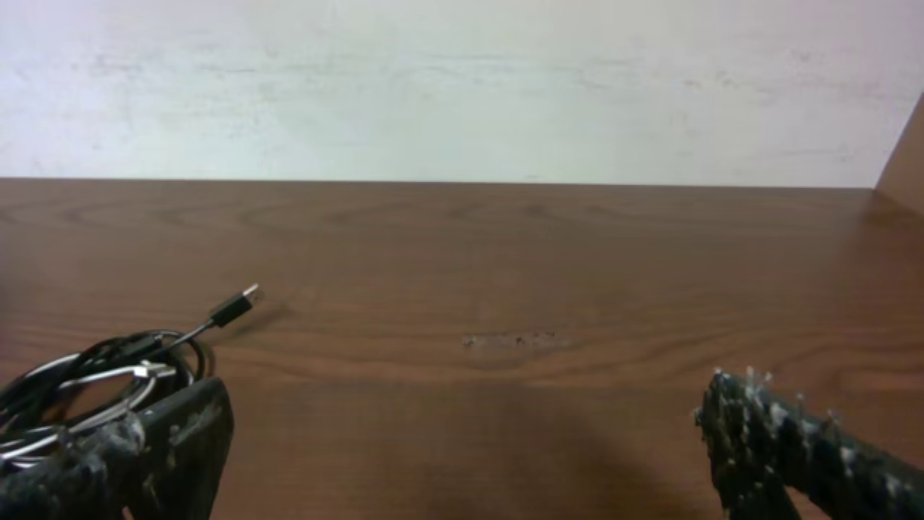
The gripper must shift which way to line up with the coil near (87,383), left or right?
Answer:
Left.
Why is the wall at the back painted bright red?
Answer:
It isn't red; it's whitish.
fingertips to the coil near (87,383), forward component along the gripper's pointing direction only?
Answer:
17.2 cm.
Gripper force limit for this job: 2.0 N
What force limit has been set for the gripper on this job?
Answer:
The gripper force limit is set to 2.0 N.
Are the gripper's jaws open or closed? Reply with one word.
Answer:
Open
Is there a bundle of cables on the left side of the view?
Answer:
Yes, a bundle of black and pale cables lies on the left.
